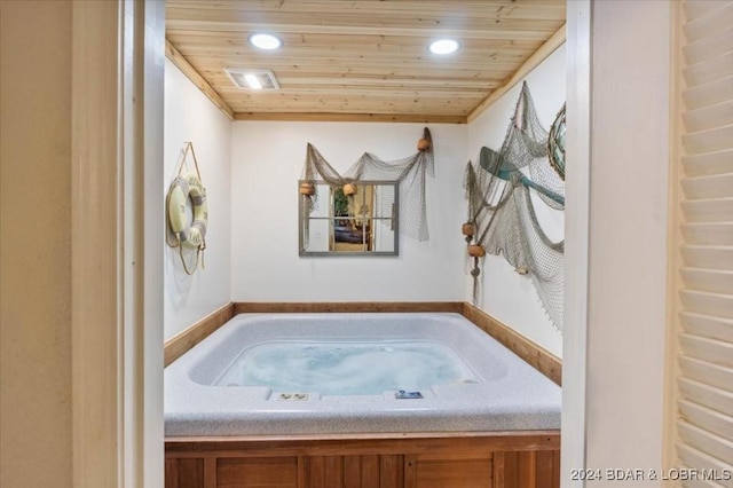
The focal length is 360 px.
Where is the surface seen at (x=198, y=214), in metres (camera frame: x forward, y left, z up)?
(2.28, 1.06, 0.18)

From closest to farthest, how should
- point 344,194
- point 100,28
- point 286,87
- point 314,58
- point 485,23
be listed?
point 100,28 → point 485,23 → point 314,58 → point 286,87 → point 344,194

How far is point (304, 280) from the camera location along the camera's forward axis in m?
3.10

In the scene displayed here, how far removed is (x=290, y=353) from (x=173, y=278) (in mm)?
1102

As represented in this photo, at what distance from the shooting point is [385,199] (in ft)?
10.2

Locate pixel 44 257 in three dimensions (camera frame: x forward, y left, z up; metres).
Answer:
(0.51, 0.45, -0.02)

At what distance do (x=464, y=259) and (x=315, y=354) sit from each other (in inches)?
57.5

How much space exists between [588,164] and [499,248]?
1913 millimetres

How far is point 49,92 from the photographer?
504 mm

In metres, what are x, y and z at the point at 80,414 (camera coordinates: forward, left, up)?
(0.50, 0.40, -0.24)

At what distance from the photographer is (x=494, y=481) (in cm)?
137

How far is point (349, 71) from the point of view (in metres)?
2.20

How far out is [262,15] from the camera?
1.61m

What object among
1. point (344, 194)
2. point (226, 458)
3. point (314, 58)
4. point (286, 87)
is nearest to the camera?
point (226, 458)

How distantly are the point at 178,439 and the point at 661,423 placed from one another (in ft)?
4.78

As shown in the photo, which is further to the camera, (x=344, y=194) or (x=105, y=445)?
(x=344, y=194)

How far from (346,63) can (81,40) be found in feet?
5.86

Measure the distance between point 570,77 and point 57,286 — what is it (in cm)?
87

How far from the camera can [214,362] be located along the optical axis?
2221mm

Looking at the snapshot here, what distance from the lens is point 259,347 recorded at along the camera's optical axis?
2.80 metres

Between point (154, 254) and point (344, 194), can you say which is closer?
point (154, 254)

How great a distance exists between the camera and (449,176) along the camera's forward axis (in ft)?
10.3

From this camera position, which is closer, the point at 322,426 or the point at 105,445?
the point at 105,445
